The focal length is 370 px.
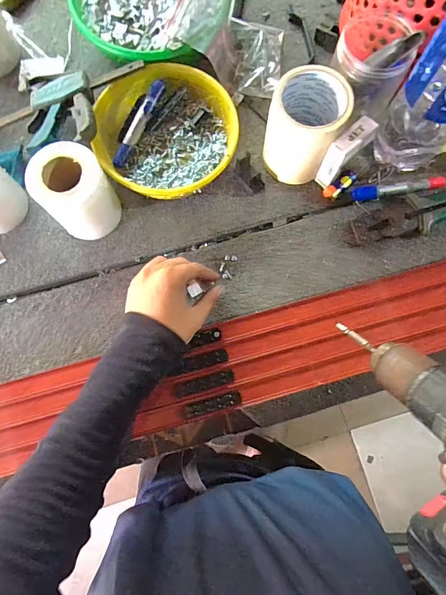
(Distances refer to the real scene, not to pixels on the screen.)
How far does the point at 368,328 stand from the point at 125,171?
1.322 feet

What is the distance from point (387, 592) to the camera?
10.93 inches

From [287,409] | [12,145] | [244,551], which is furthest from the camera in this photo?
[12,145]

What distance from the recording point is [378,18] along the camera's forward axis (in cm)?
46.0

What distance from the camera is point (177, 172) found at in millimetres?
522

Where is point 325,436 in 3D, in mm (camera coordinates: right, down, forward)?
(406, 547, 1461)

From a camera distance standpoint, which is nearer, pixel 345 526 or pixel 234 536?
pixel 234 536

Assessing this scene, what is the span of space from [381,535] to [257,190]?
17.36 inches

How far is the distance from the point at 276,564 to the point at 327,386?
249 millimetres

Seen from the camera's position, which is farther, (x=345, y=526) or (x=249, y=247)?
(x=249, y=247)

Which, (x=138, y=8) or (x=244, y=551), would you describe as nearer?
(x=244, y=551)

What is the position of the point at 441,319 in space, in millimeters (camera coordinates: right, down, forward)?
(295, 30, 501)

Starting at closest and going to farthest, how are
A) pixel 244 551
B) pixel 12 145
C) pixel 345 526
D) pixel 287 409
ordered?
pixel 244 551 → pixel 345 526 → pixel 287 409 → pixel 12 145

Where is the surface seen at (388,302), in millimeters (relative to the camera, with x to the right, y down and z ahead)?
(225, 7, 503)

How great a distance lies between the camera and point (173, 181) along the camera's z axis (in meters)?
0.513

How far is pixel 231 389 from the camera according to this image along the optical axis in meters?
0.478

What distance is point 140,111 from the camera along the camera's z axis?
1.705 feet

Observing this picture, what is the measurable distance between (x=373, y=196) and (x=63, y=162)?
41.1cm

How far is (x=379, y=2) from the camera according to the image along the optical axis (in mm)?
450

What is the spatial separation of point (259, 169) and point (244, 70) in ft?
0.549

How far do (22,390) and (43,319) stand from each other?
0.309ft

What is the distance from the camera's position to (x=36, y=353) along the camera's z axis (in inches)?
19.48

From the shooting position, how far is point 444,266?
512mm
